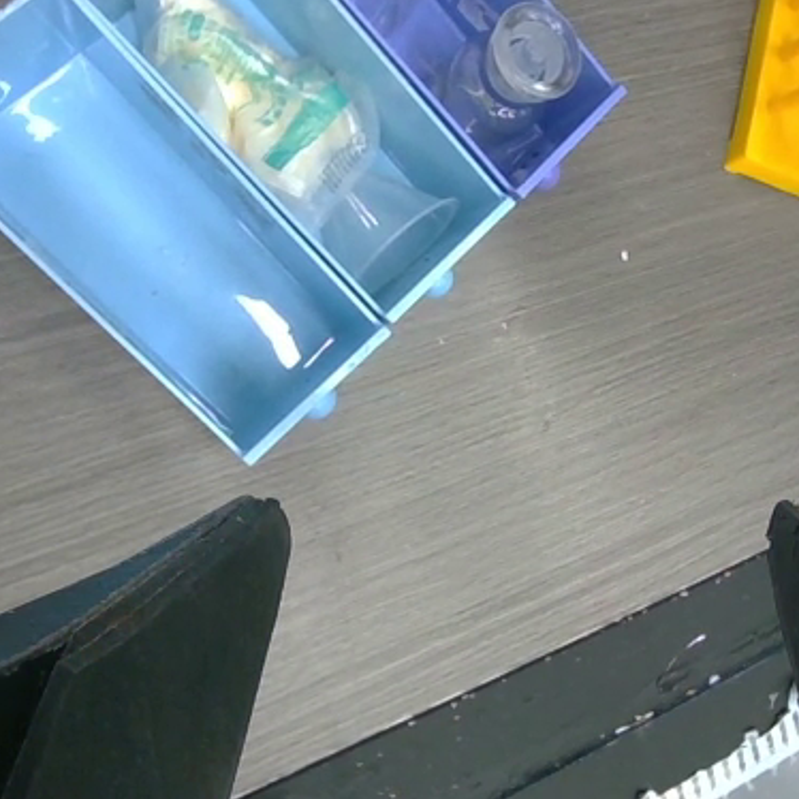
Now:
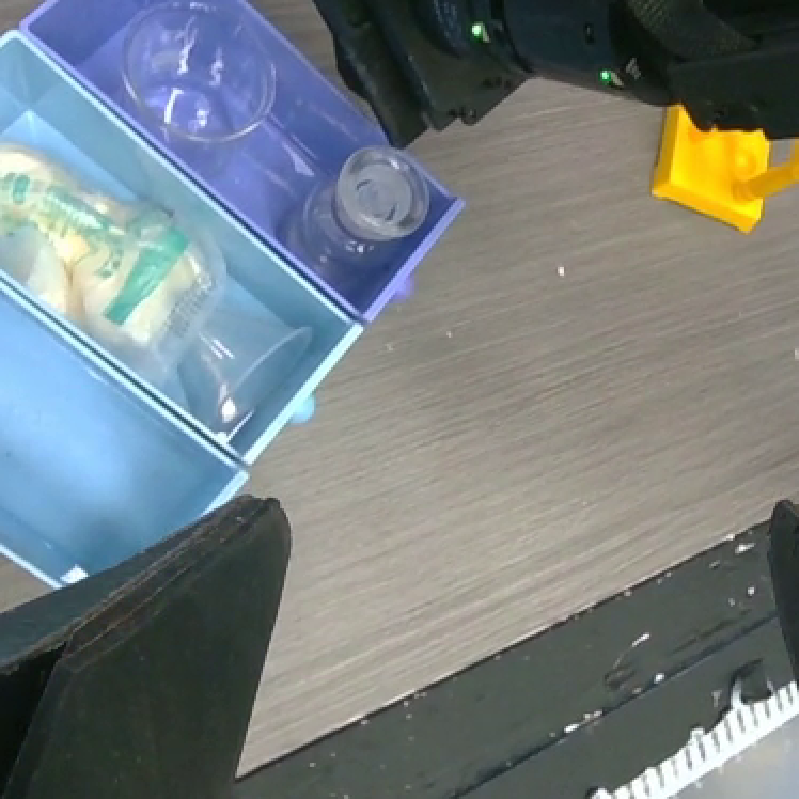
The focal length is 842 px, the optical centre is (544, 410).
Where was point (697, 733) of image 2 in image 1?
[751, 736]
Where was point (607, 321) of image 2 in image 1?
[672, 309]
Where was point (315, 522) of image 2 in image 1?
[365, 522]
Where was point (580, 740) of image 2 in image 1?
[630, 741]
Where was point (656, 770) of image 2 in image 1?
[708, 771]
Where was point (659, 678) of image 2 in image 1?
[714, 679]
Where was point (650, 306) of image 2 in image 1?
[719, 292]
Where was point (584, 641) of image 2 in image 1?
[637, 643]
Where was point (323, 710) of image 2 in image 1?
[371, 711]
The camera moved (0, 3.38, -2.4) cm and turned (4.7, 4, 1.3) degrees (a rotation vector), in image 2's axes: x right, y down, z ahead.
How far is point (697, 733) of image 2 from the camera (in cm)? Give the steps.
Match in image 1: (751, 736)
Lens distortion: small
With the camera's turn undone = (751, 736) rotated by (-4.7, -4, -1.3) degrees = (704, 808)
Disparity in y = 808 - 733 = 75 px
Pixels from centre = 808 - 410 = 398 px
Depth = (focal length · move down - pixels from centre · move ahead) / disparity = (842 · 3.38 - 398 · (-2.4)) / 75 = (2845.96 - (-955.2)) / 75 = 3801.16 / 75 = 50.7 cm
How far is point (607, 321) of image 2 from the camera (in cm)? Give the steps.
Match in image 1: (672, 309)
Lens distortion: small
With the camera's turn undone = (672, 309) rotated by (-4.7, -4, -1.3) degrees = (610, 377)
Disparity in y = 377 - 321 = 56 px
Pixels from centre = 377 - 410 = -33 px
Depth = (focal length · move down - pixels from centre · move ahead) / disparity = (842 · 3.38 - (-33) · (-2.4)) / 56 = (2845.96 - 79.2) / 56 = 2766.76 / 56 = 49.4 cm
